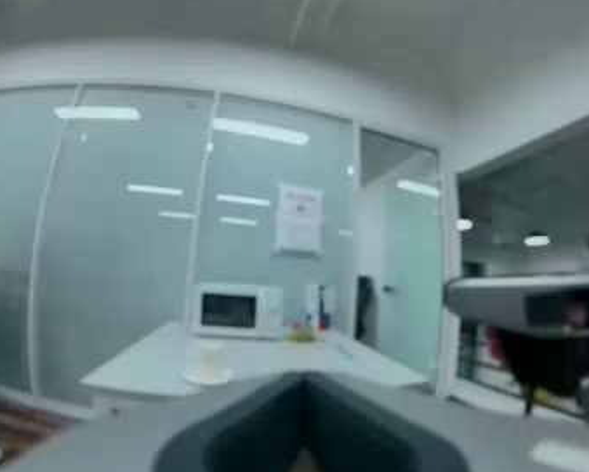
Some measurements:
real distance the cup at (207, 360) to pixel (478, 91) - 9 ft
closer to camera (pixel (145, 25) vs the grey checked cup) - not in the image
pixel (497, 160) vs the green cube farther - green cube not found
